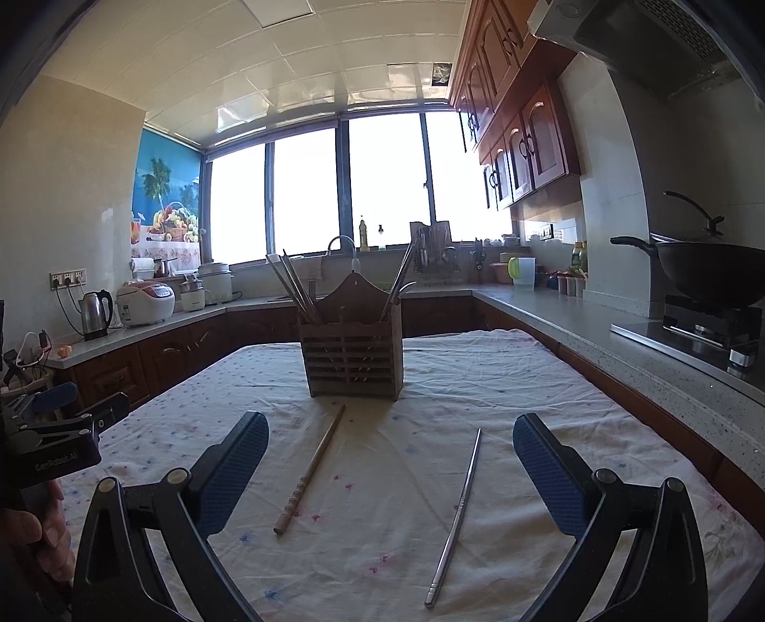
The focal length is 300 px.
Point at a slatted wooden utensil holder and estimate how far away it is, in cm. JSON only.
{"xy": [352, 355], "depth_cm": 42.4}
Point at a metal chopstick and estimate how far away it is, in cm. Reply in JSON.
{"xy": [442, 566], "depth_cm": 14.7}
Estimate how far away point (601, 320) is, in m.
0.584
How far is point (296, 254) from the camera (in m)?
2.265
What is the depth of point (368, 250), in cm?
201.5
